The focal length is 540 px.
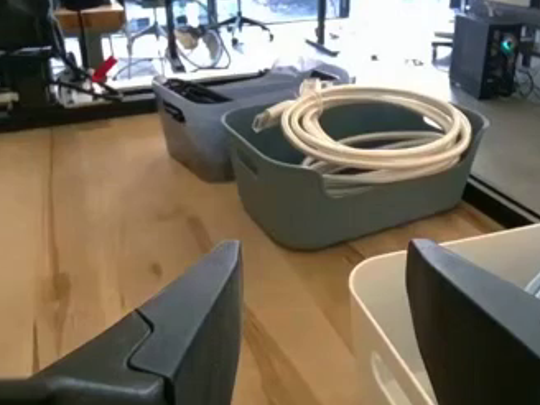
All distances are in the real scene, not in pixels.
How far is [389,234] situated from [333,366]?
0.152 m

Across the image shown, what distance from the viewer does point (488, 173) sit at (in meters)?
2.659

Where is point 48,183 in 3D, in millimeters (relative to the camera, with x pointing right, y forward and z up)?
(-219, 536, 19)

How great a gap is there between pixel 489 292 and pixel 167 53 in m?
4.027

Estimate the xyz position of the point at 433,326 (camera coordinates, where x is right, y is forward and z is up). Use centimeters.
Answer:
(2.8, 9.2, -2.1)

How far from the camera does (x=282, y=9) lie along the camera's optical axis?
4329mm

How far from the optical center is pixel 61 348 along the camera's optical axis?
12.88 inches

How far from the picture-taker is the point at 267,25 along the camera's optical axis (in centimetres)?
424.3

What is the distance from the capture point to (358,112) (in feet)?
1.586

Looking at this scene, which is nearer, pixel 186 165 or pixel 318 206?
pixel 318 206

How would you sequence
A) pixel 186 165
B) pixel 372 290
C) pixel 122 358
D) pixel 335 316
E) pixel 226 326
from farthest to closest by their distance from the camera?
pixel 186 165 > pixel 335 316 > pixel 372 290 > pixel 226 326 > pixel 122 358

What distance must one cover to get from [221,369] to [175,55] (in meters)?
3.916

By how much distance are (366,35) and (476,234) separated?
434.4 centimetres

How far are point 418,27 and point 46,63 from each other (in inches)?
170.85

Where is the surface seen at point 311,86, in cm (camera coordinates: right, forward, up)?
(4.1, 51.5, 11.3)

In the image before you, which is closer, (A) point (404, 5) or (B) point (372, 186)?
(B) point (372, 186)

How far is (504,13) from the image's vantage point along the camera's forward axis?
11.756 feet

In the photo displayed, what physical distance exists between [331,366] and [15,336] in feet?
0.640

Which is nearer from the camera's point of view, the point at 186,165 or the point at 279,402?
the point at 279,402

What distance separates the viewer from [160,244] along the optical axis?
16.88 inches

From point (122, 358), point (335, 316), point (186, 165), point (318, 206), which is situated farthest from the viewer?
point (186, 165)

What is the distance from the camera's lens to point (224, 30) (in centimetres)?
414.0

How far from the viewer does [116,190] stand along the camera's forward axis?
520mm
